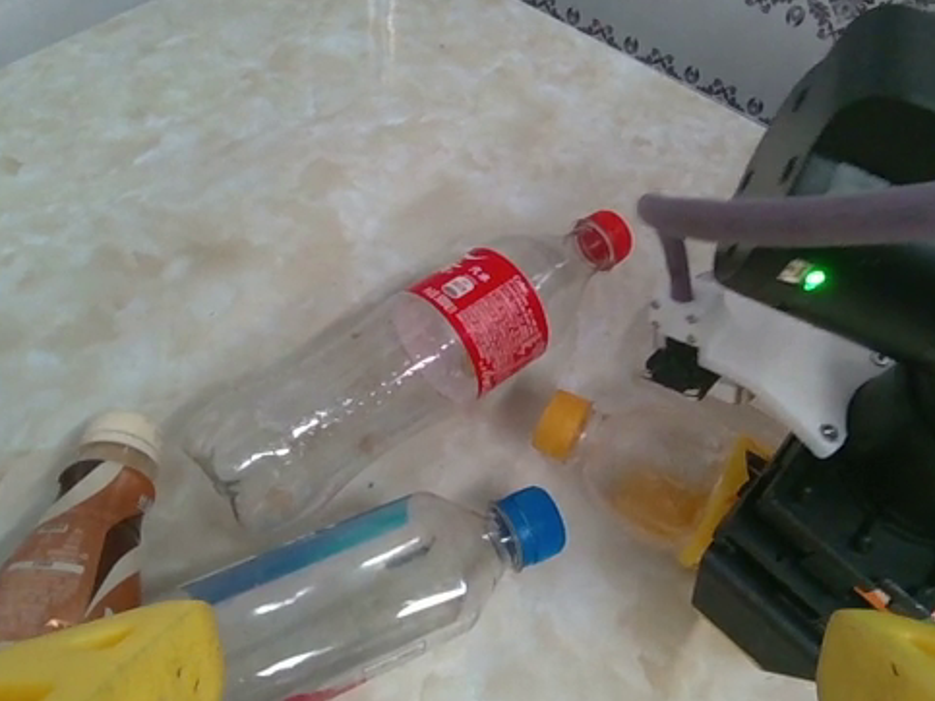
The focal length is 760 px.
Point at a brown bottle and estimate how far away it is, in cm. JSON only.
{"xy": [74, 572], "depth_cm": 26.6}
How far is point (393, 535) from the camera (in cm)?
28.8
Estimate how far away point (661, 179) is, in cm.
49.9
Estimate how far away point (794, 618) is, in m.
0.247
